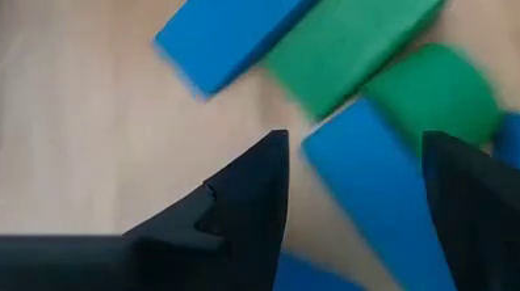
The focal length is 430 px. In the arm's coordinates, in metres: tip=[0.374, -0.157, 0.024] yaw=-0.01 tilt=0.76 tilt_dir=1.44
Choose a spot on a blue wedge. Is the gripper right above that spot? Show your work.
Blue wedge: at (385, 190)
Spot straight below the gripper: (345, 167)
Offset right in the image ~ 0.011 m
Offset up in the image ~ -0.006 m
Image right, in the arm's axes = (cos(yaw), sin(yaw)) = (cos(-0.01), sin(-0.01)) = (1.000, -0.010)
Image up, in the arm's axes = (-sin(yaw), cos(yaw)) = (0.010, 1.000)
Move = offset right * image right + offset up * image up = 0.011 * (1.000, -0.010) + (-0.006) * (0.010, 1.000) = (0.011, -0.006) m
Target = tip + move = (0.374, -0.157) + (0.011, -0.006) = (0.385, -0.163) m
Distance to move = sqrt(0.011**2 + (-0.006)**2) = 0.013 m
Lined up (within 0.02 m)? 0.013 < 0.02, so yes
